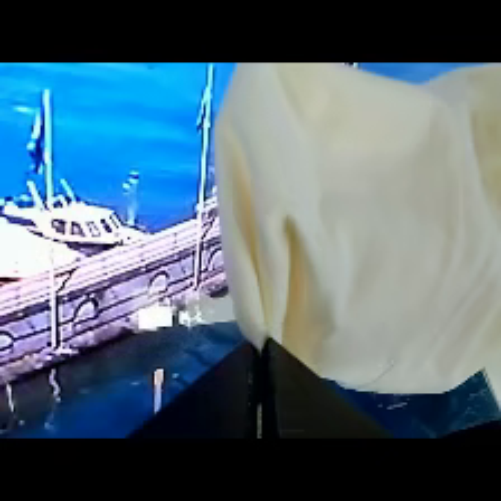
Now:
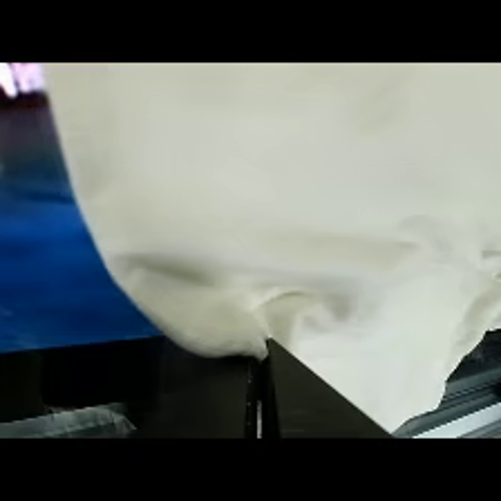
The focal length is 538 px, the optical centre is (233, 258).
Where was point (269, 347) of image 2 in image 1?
on the gripper
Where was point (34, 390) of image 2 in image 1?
on the gripper
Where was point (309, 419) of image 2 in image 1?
on the gripper
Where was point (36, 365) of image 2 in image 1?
on the gripper
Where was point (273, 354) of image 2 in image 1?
on the gripper
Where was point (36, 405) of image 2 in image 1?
on the gripper
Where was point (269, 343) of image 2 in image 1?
on the gripper
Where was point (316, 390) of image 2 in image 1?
on the gripper
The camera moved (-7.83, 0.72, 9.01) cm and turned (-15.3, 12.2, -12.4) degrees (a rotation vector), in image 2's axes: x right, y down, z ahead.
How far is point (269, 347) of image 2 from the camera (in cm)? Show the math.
Match in image 1: it moves with the camera, so can't triangulate
Depth ~ 15.1 cm
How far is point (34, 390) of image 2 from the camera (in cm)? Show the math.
Match in image 1: it moves with the camera, so can't triangulate
Depth ~ 13.1 cm
